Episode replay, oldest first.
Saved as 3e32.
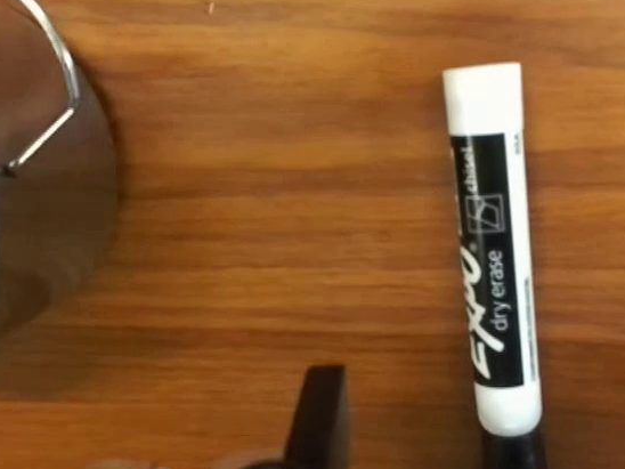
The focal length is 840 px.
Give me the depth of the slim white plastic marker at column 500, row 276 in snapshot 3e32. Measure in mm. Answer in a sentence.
The depth is 214 millimetres.
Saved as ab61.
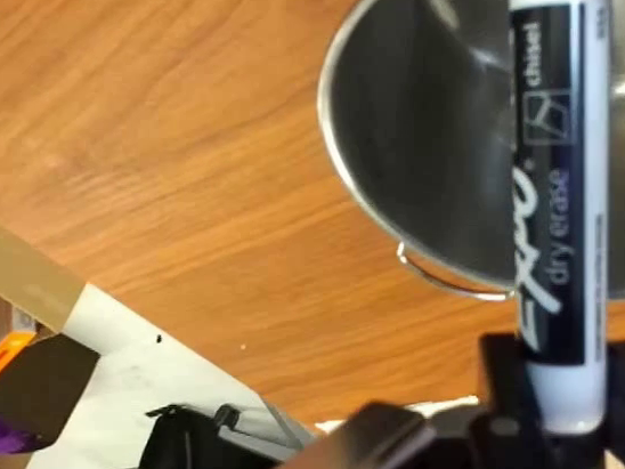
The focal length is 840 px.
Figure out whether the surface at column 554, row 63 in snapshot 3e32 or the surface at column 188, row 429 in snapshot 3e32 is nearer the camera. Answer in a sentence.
The surface at column 554, row 63 in snapshot 3e32 is closer.
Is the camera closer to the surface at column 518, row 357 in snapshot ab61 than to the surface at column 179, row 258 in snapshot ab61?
Yes
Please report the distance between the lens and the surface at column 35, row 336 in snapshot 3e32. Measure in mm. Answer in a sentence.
I'd say 263 millimetres.
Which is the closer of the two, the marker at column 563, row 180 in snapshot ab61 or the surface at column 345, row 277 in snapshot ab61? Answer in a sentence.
The marker at column 563, row 180 in snapshot ab61 sits closer.
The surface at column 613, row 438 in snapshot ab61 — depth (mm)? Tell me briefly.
Maybe 148 millimetres.
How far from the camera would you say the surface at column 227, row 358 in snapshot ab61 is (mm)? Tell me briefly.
442 millimetres or so.
